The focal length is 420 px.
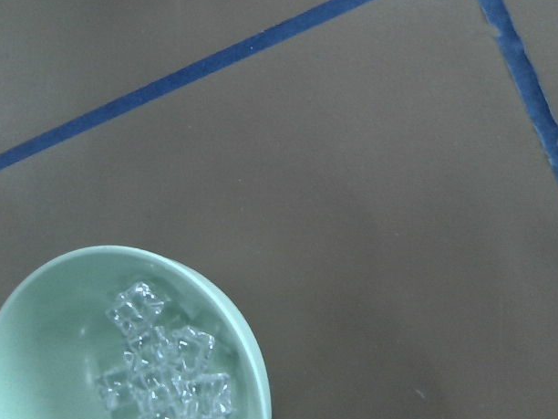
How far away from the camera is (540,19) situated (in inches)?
7.60

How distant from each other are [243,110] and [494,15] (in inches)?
5.11

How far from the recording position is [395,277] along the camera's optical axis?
202 mm

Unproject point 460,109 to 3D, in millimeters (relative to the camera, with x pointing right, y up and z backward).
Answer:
(86, 47, -199)

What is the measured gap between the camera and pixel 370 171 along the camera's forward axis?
0.208m

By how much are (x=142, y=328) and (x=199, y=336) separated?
1.17 inches

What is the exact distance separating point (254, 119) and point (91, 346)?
147 mm

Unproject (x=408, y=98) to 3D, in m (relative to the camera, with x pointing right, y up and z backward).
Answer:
(0.063, 0.054, -0.206)

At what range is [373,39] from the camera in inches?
8.33

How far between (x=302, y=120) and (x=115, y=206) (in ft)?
0.387

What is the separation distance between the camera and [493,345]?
189 mm

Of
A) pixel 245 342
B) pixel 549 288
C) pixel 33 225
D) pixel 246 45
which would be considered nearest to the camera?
pixel 245 342

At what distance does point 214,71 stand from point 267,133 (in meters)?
0.048

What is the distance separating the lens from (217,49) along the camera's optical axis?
9.17 inches

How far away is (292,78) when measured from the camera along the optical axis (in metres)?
0.221

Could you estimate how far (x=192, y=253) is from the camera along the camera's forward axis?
22.8cm

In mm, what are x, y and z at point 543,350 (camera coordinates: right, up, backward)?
(115, -61, -184)

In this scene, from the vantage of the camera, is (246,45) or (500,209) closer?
(500,209)

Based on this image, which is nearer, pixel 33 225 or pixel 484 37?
pixel 484 37

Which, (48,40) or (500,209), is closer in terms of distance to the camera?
(500,209)

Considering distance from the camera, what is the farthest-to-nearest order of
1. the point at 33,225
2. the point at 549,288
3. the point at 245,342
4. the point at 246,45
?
the point at 33,225
the point at 246,45
the point at 549,288
the point at 245,342

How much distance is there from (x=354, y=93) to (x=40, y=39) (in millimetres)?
202

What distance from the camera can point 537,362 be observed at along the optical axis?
7.26 inches
